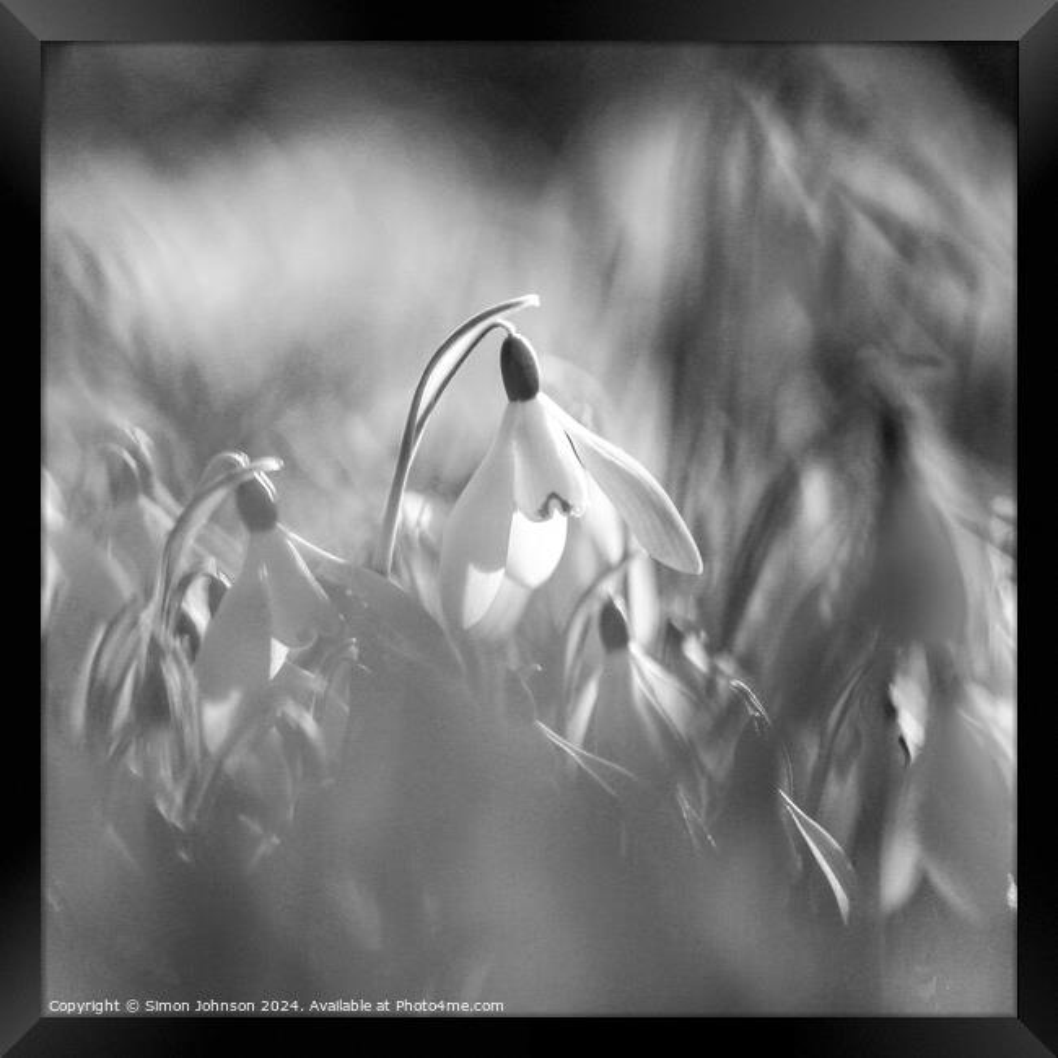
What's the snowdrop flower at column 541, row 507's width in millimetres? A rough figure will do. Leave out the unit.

22

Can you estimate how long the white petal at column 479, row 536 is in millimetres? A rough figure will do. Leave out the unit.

20

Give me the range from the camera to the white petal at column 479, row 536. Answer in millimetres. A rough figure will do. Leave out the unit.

101

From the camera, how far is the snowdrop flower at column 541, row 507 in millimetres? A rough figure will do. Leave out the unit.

100

